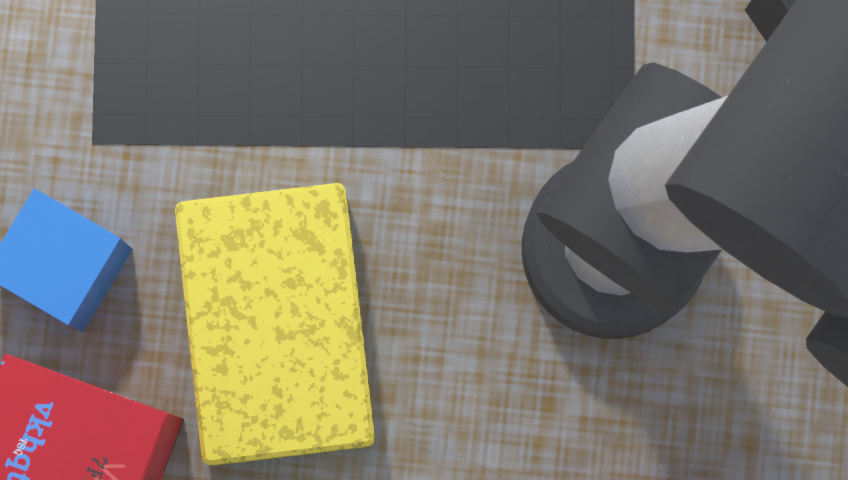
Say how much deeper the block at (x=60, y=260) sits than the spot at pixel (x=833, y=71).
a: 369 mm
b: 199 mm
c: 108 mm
a
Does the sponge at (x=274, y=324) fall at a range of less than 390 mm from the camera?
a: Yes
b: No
b
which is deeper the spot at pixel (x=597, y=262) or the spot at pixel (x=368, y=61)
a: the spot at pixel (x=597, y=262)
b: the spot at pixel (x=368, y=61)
b
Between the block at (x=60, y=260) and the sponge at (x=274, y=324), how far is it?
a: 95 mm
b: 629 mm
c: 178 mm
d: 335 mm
a
